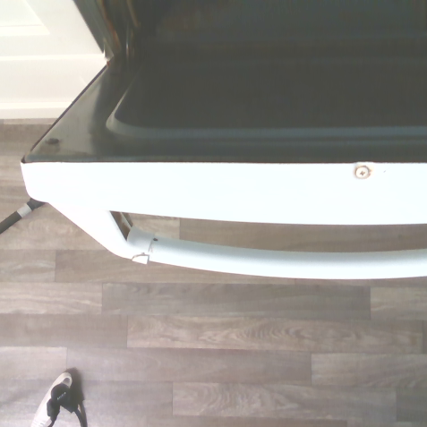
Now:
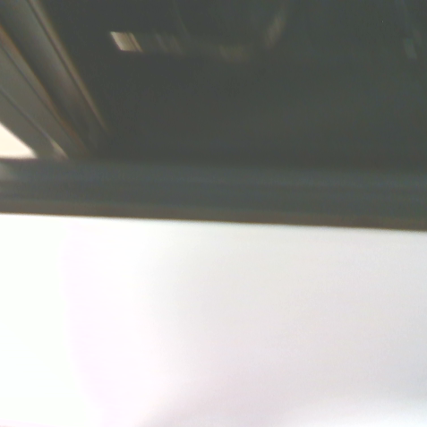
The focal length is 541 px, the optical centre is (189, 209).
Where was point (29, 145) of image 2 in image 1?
[97, 37]
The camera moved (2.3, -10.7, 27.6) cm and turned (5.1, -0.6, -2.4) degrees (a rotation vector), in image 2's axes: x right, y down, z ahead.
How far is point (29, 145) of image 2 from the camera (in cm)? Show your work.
Match in image 1: (97, 37)
Lens distortion: small
With the camera's turn undone = (97, 37) rotated by (-5.1, 0.6, 2.4) degrees = (111, 85)
Disparity in x = 111 − 29 = 82 px
Pixels from centre = 111 − 189 = -78 px
Depth = (focal length × move right − pixels from centre × move ahead) ÷ disparity = (541 × 2.3 − (-78) × 27.6) ÷ 82 = (1244.3 − (-2152.8)) ÷ 82 = 3397.1 ÷ 82 = 41.4 cm
